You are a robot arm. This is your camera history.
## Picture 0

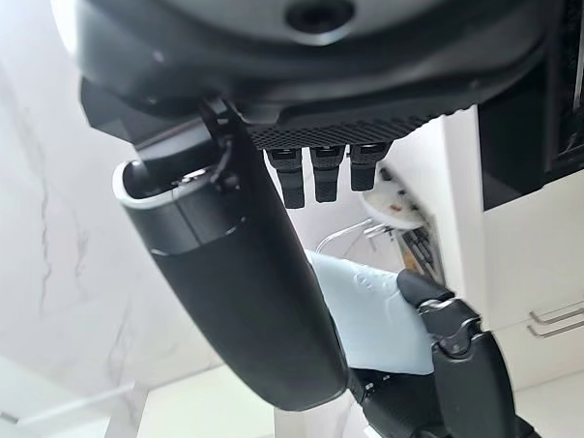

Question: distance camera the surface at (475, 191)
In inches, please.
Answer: 13.7 inches

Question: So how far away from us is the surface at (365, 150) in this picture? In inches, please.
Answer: 5.3 inches

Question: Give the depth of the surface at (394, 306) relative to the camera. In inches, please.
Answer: 7.8 inches

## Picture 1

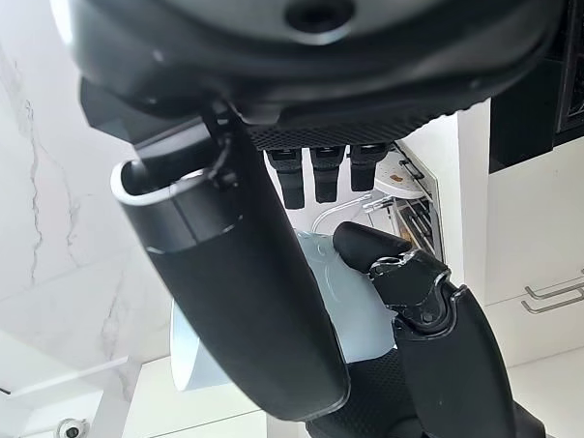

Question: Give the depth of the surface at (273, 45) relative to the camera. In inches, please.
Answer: 1.8 inches

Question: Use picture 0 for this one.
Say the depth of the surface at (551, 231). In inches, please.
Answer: 18.0 inches

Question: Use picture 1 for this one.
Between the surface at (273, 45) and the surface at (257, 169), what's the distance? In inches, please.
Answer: 1.0 inches

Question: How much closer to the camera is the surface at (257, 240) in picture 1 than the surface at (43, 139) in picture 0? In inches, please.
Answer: 26.2 inches

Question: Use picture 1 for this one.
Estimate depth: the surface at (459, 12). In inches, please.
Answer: 1.8 inches

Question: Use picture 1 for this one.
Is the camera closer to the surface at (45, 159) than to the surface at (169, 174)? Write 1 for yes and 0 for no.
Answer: 0

